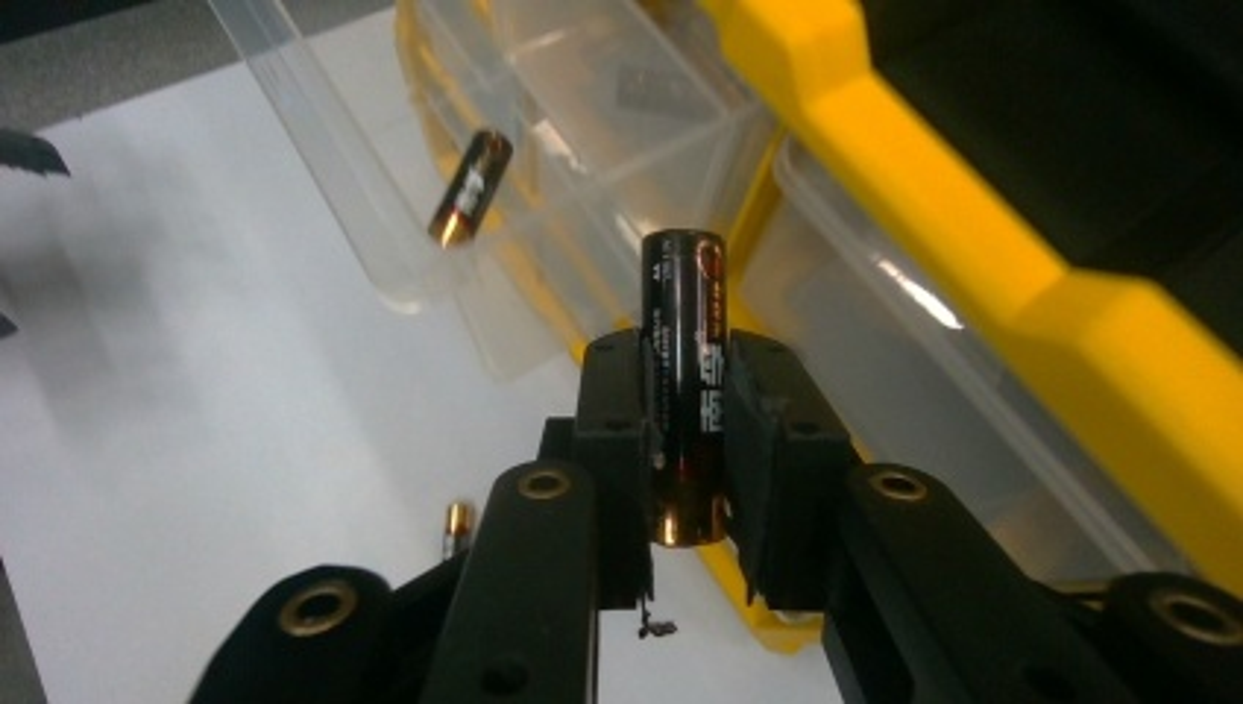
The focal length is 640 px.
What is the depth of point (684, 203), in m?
0.162
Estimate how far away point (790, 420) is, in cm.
7.8
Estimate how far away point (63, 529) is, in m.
0.359
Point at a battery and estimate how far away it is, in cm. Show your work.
Position in the image: (687, 382)
Endpoints: (684, 230), (684, 544)
Size in the image = 544 - 230 = 314 px
Real size ≈ 5.0 cm
Depth = focal length × real size / size in the image = 640 × 5.0 / 314 = 10.2 cm
